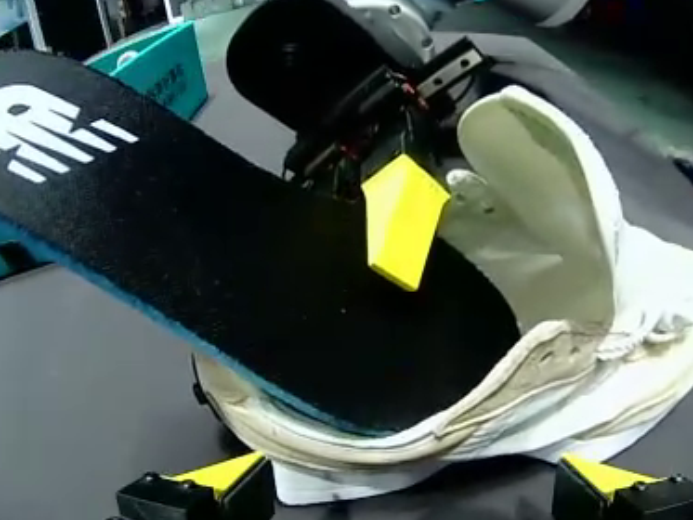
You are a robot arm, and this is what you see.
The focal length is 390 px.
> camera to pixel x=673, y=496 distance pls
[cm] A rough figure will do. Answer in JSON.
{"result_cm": 4}
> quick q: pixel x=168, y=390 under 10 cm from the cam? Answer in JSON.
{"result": false}
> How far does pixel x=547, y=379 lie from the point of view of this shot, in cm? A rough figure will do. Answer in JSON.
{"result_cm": 12}
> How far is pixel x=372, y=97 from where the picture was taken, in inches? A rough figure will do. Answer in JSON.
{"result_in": 7}
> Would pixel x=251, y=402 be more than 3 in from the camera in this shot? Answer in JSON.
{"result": true}
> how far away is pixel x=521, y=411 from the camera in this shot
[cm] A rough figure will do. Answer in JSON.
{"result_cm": 12}
